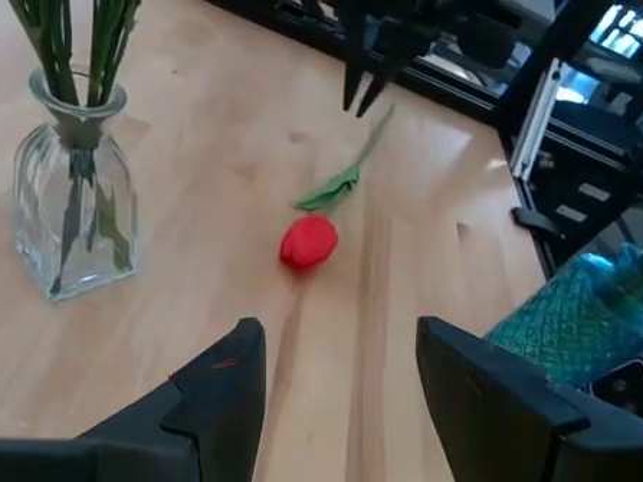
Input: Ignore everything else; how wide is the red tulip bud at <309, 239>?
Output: approximately 3.3 cm
